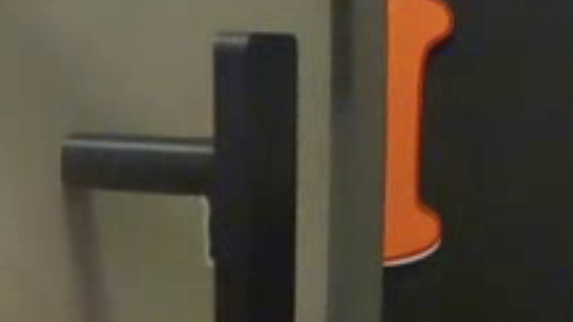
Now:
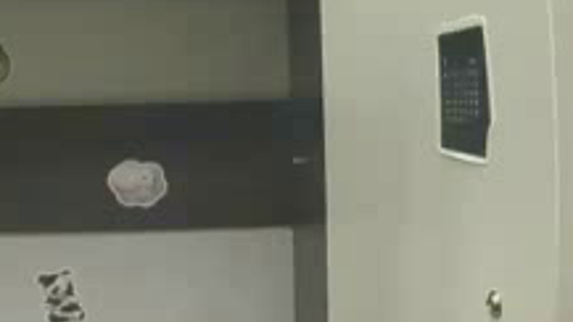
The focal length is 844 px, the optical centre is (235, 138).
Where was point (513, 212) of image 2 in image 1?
moved
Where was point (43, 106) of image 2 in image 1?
out of view
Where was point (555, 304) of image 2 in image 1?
moved
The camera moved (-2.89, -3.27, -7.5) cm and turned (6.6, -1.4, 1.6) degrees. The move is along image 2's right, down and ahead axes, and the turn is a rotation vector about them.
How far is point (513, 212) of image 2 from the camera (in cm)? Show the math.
Same point in image 1: it moved, so can't triangulate
Depth ≈ 20.5 cm
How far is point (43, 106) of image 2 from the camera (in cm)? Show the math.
Same point in image 1: out of view, so can't triangulate
Depth ≈ 67.0 cm
